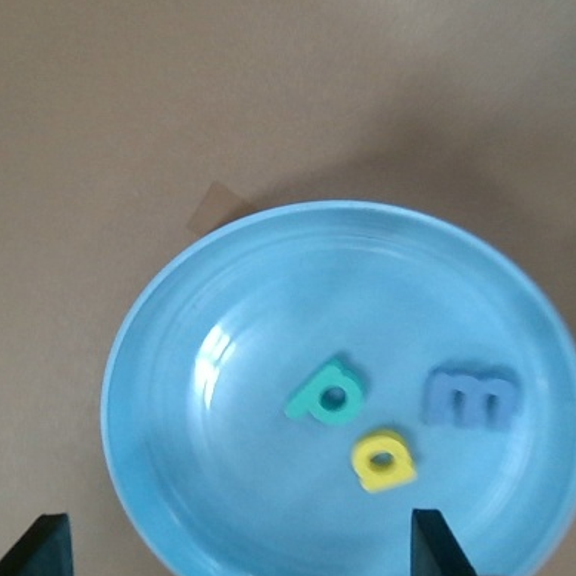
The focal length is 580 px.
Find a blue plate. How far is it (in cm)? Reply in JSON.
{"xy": [243, 495], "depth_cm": 26.4}
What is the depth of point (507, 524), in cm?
24.6
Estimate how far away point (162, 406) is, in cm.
25.3
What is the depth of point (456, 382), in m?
0.236
